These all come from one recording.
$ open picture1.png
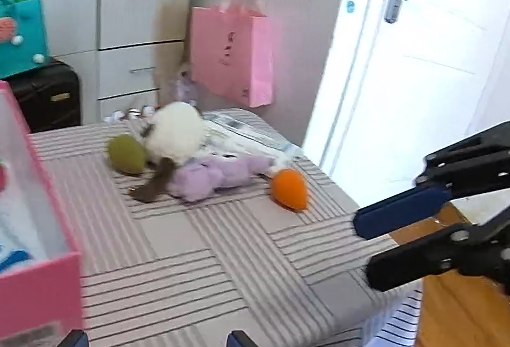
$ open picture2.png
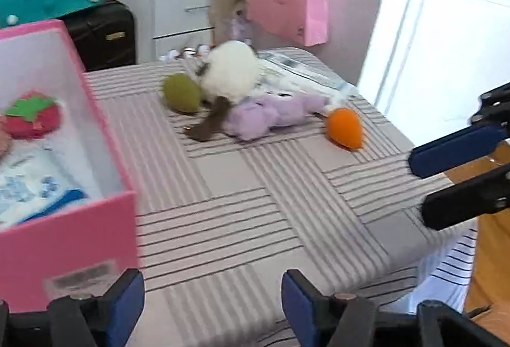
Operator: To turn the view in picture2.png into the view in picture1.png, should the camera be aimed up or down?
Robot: Up
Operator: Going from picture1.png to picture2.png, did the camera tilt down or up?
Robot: Down
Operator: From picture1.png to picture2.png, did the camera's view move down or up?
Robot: Down
